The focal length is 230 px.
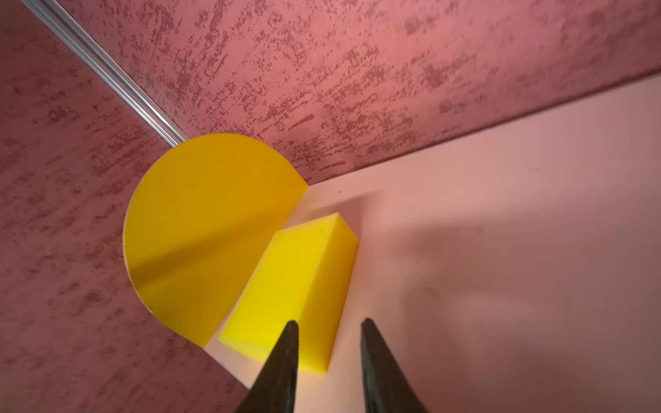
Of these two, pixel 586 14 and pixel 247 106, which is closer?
pixel 586 14

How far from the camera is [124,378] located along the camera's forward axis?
45.8 centimetres

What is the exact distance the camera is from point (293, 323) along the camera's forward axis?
0.096 metres

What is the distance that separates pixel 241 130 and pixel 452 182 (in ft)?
1.336

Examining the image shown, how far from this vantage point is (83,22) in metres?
0.450

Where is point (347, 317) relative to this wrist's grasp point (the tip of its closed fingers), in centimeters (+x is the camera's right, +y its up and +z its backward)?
(1.4, -1.4, -4.2)

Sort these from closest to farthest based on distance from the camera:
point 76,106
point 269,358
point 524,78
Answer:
point 269,358 → point 524,78 → point 76,106

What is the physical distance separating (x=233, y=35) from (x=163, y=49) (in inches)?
6.90

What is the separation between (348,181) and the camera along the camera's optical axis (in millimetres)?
254

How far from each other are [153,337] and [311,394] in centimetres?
55.5

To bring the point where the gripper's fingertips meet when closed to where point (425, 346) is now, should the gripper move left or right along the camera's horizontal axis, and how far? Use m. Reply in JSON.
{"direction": "right", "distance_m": 0.045}

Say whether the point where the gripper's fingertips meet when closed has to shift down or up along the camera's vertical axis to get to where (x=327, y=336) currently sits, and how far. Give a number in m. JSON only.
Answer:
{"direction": "down", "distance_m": 0.018}

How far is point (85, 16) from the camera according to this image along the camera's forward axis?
0.434 metres

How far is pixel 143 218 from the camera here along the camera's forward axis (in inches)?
7.49

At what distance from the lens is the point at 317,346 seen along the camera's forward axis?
11.8 cm

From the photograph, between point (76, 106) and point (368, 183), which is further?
point (76, 106)

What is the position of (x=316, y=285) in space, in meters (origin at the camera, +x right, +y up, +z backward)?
(-0.005, -0.044, -0.129)

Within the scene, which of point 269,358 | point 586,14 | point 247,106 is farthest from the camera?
point 247,106

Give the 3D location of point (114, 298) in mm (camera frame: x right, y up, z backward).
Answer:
(-424, -184, -464)

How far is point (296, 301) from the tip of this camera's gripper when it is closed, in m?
0.032

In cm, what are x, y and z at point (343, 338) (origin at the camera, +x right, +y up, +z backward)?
(0.9, -7.1, -12.9)

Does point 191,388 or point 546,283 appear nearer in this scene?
point 546,283

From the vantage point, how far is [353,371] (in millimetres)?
113

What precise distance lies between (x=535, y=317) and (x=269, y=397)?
0.097 meters

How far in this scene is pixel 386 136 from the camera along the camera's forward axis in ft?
1.056

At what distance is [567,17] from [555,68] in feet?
0.117

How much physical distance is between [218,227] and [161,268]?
0.180ft
